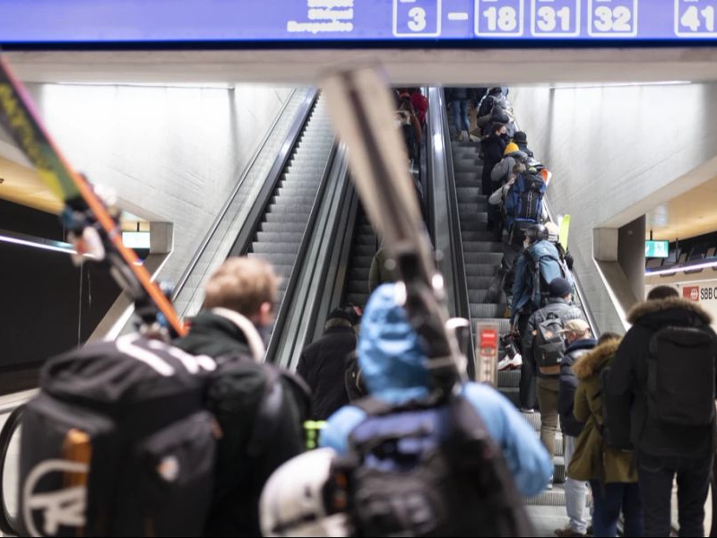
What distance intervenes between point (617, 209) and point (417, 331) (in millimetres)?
7109

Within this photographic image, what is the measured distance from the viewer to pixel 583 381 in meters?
4.42

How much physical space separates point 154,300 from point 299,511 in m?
0.93

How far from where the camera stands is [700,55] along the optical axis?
177 inches

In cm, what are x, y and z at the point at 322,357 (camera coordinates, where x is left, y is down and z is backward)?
(24, 60, -517)

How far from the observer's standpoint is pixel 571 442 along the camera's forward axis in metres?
5.18

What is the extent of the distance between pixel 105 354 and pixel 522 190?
699cm

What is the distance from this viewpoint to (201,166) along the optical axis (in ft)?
34.0

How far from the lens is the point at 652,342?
146 inches

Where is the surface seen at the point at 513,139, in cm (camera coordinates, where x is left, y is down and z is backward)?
(-206, -172, -1019)

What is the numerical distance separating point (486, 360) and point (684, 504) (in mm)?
1257

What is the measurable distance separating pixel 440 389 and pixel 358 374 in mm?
2879

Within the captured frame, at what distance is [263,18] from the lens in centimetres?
449

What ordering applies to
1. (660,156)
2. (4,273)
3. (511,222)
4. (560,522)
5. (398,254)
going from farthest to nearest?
(4,273) > (511,222) > (660,156) > (560,522) > (398,254)

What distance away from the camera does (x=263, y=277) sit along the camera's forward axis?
233cm

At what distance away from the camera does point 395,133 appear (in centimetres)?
161

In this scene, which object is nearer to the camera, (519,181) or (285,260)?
(519,181)

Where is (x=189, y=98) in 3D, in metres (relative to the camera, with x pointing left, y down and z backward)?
(2.20, -2.22, -9.98)

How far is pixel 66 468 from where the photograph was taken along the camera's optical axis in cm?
183

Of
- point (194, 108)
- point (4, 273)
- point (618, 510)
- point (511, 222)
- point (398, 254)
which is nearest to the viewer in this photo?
point (398, 254)

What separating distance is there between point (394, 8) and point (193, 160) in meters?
6.08

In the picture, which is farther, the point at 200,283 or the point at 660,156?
the point at 200,283

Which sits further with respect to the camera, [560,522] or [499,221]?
[499,221]
